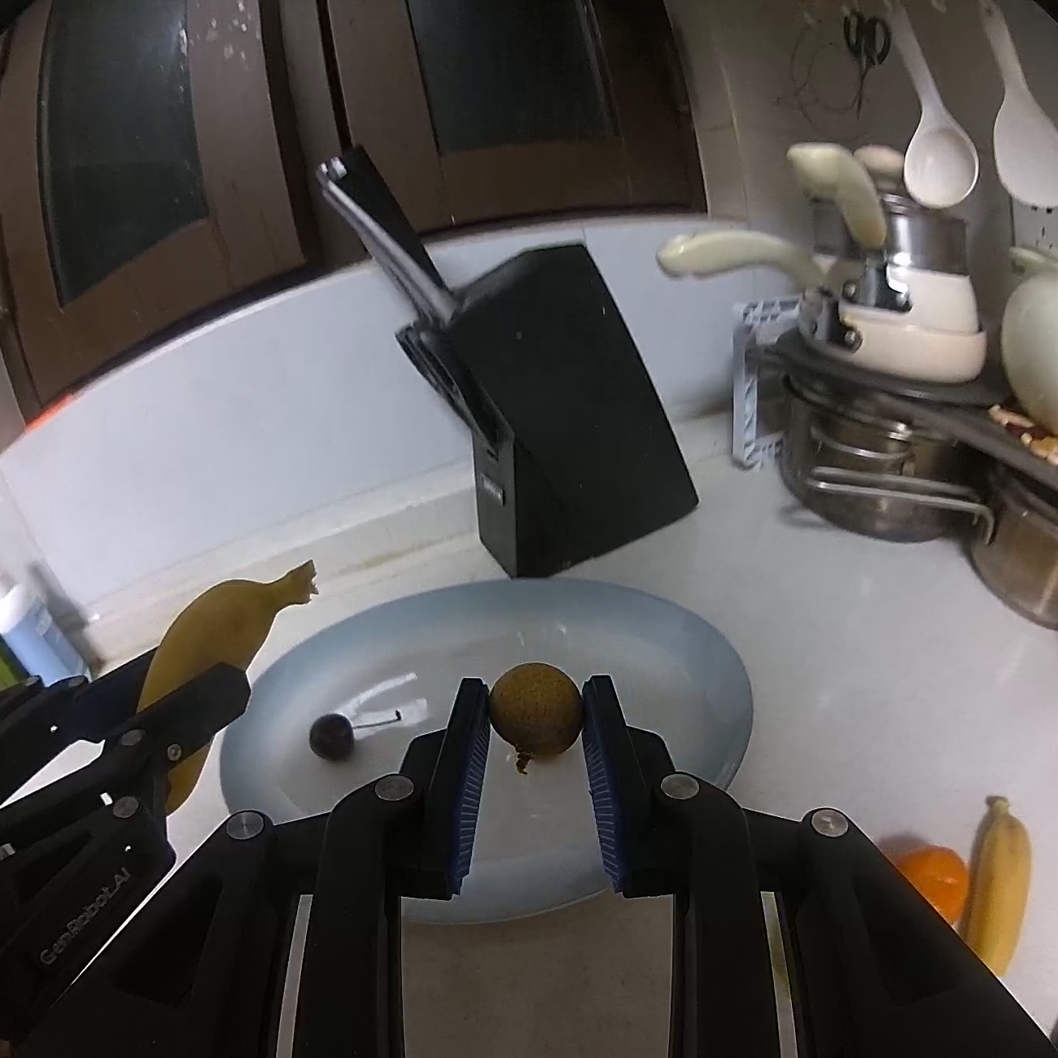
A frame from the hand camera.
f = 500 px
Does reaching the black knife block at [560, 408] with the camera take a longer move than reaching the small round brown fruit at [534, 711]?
yes
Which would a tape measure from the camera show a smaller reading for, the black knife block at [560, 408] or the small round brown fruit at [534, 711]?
the small round brown fruit
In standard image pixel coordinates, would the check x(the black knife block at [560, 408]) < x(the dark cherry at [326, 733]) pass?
no
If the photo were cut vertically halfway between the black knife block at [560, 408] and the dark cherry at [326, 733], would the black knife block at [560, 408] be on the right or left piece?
right
